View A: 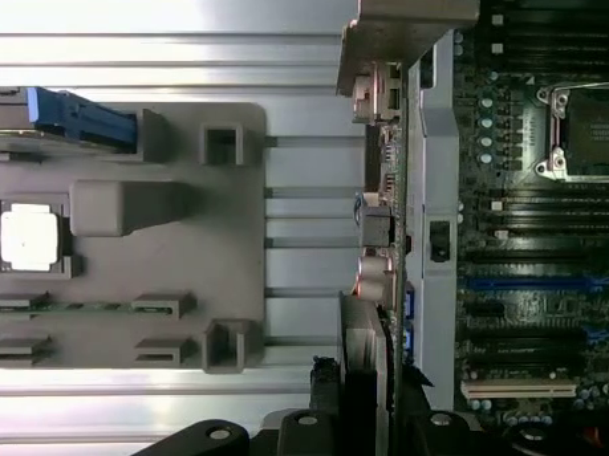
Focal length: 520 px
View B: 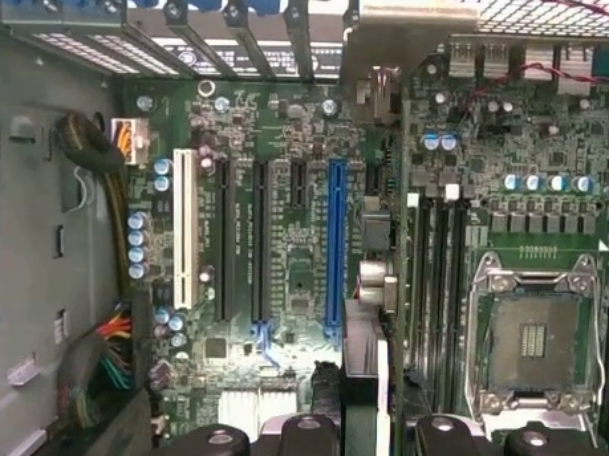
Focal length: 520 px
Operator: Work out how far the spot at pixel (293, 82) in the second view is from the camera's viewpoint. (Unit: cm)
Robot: 28.5 centimeters.
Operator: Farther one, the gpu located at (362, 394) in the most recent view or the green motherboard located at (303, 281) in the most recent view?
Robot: The green motherboard.
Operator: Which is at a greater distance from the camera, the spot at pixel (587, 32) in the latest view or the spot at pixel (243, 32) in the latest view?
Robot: The spot at pixel (587, 32) in the latest view.
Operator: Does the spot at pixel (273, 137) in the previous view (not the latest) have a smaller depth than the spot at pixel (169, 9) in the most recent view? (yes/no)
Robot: No.
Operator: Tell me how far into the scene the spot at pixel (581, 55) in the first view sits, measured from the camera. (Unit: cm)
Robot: 37.4 centimeters.
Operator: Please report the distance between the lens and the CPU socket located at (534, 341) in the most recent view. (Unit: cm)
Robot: 29.4 centimeters.
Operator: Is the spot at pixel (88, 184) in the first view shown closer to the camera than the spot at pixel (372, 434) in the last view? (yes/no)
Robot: No.
